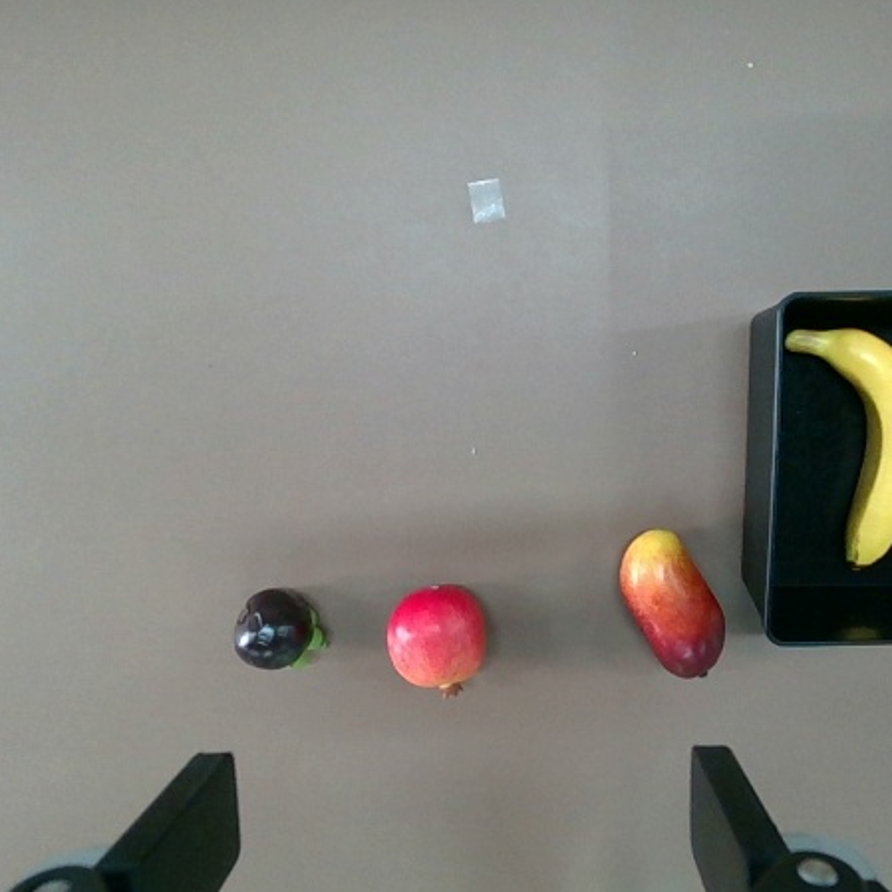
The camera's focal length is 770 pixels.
(1) which direction should the robot hand go, and how much, to face the box at (761,467) straight on
Use m.
Solution: The gripper is lined up with the box at (761,467) once it moves 0.185 m to the right and 0.033 m up.
(2) How much left-right adjustment before the fingers are lined up with the mango at (668,604)? Use m.
Solution: The TCP must translate sideways to align with the mango at (668,604), by 0.125 m to the right.
(3) Robot self-check: advance 0.6 m in gripper direction; still short of the mango at (668,604)?
Solution: No.
(4) In gripper-forward terms, how far away is the box at (761,467) from the tips? Use m.
Solution: Along the tool axis, the box at (761,467) sits beyond the tool tip by 0.392 m.
